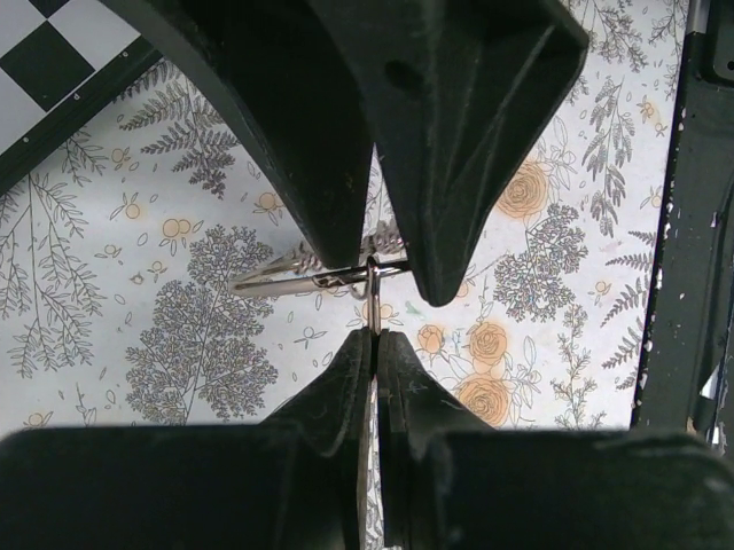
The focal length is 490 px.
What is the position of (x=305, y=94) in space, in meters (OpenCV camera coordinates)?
(-0.016, -0.048, 0.132)

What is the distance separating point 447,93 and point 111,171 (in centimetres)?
26.5

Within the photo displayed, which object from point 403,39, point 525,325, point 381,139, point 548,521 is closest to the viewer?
point 548,521

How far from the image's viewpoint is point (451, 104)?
0.10m

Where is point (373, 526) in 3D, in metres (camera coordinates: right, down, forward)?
(0.001, 0.046, 0.090)

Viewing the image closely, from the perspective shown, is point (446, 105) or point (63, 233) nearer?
point (446, 105)

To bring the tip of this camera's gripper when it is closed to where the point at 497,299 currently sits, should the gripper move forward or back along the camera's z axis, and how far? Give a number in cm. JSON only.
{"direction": "forward", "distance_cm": 17.9}

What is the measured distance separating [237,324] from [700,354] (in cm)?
32.5

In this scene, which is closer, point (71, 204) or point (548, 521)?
point (548, 521)

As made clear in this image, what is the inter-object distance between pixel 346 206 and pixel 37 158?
21.7 cm

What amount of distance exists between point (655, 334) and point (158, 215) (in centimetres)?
34.3

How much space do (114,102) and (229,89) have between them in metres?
0.22

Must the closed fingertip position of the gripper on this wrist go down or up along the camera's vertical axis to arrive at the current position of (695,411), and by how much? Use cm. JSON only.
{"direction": "down", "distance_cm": 8.0}

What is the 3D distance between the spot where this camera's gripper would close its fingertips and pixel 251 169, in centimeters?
19.6

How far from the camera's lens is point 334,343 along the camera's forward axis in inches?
12.49

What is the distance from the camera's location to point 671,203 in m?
0.34

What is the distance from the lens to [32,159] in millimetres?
277

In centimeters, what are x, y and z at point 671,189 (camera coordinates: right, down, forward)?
(21.7, -6.1, 33.9)

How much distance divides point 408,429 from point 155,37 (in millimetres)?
104

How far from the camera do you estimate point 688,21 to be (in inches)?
13.25

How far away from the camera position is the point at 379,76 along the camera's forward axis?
3.45 inches

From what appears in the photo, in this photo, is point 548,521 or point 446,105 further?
point 446,105

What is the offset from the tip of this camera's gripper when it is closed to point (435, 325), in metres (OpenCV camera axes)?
(0.041, 0.013, 0.175)

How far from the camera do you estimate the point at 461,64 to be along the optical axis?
0.336ft

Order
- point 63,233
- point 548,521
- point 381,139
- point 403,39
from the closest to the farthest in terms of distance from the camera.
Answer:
point 548,521, point 403,39, point 381,139, point 63,233

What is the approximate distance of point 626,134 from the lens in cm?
33.4

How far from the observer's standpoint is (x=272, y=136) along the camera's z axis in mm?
128
